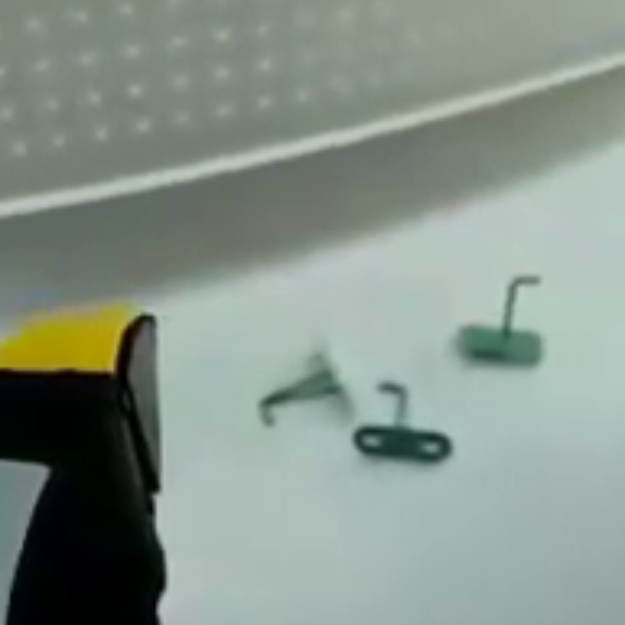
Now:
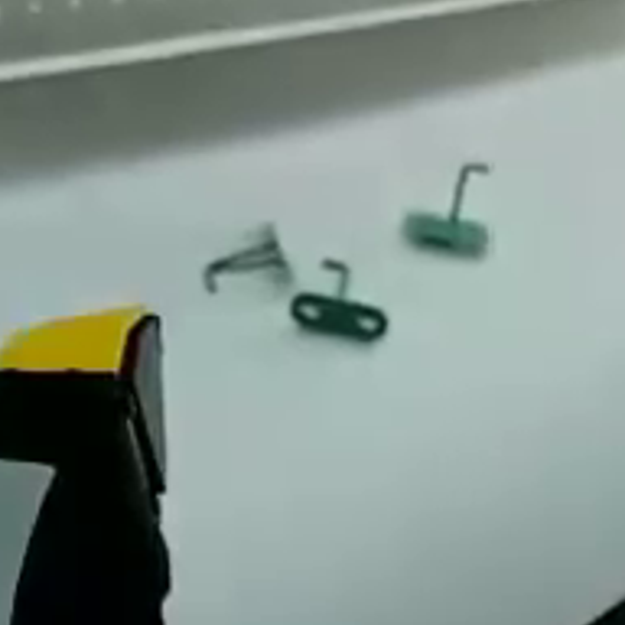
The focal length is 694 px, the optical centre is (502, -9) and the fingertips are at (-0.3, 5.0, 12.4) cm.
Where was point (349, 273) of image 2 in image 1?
[407, 396]
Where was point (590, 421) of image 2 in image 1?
out of view
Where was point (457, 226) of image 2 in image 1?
[509, 337]
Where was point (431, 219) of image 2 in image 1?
[482, 332]
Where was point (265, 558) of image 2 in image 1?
out of view
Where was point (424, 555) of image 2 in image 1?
out of view
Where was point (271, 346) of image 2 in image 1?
[333, 477]
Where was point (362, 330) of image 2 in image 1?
[426, 454]
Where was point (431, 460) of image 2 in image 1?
[501, 577]
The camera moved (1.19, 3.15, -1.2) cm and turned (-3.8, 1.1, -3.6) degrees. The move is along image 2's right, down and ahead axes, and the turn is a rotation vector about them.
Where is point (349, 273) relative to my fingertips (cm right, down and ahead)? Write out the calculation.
Match in image 1: (407, 396)
Lens distortion: too large to triangulate
Depth by eye ≈ 31.1 cm
Right of the camera ≈ -7.4 cm
Down from the camera ≈ 13.7 cm
From the fingertips = (right, down, depth) − fingertips = (-7.4, 13.7, 31.1) − (-0.3, 5.0, 12.4) = (-7.1, 8.7, 18.7) cm
Between the fingers? no
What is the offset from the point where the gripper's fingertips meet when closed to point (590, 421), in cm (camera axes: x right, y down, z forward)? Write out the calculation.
Match in image 1: out of view, so can't triangulate
Depth by eye ≈ 27.1 cm
Right of the camera ≈ 4.0 cm
Down from the camera ≈ 19.6 cm
From the fingertips = (right, down, depth) − fingertips = (4.0, 19.6, 27.1) − (-0.3, 5.0, 12.4) = (4.3, 14.6, 14.7) cm
Between the fingers? no
